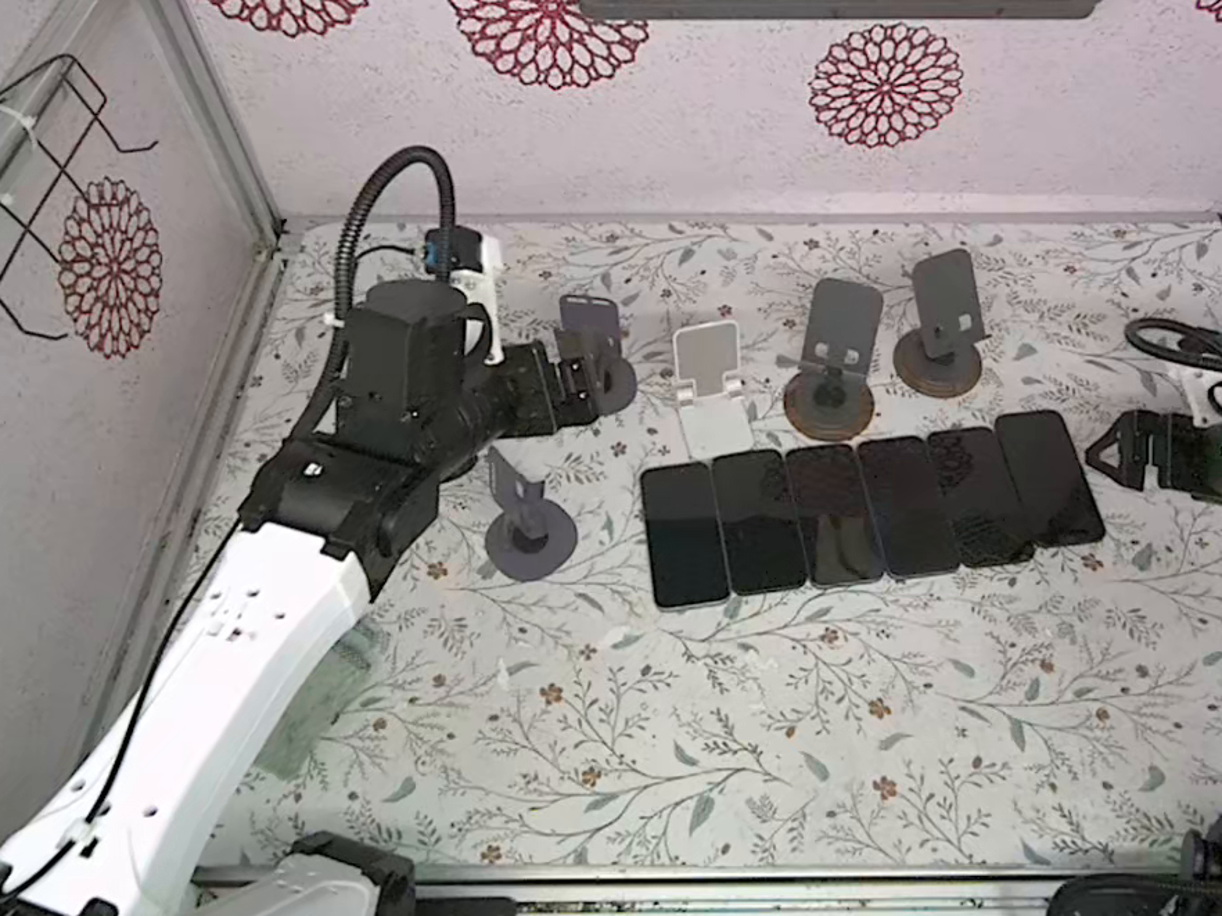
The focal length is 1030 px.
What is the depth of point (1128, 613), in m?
0.928
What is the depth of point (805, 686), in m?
0.883
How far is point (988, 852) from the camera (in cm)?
80.4
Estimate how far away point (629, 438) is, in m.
1.046
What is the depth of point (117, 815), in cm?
41.6
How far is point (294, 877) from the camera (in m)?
0.610
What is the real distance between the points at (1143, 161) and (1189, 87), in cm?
11.4
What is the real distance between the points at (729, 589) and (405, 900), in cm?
36.6
